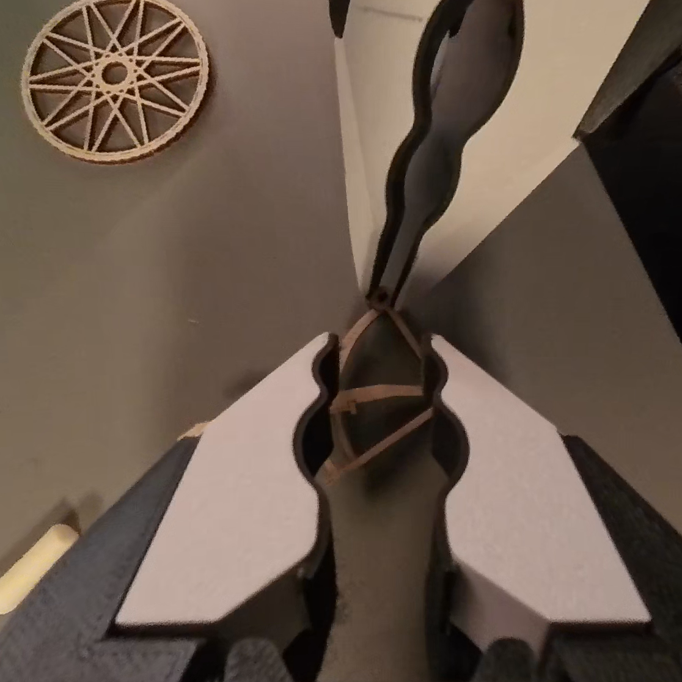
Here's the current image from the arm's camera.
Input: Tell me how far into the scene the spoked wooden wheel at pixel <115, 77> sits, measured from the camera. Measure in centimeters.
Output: The depth is 19.5 centimeters.
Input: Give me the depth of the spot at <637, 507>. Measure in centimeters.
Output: Maybe 7.3 centimeters.
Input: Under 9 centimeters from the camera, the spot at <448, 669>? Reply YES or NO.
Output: NO
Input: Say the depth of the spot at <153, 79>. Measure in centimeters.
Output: The depth is 18.9 centimeters.
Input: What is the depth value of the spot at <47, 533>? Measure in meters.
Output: Somewhere near 0.151 meters.
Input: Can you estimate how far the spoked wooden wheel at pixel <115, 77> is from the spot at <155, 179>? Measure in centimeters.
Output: Straight line: 4.2 centimeters.
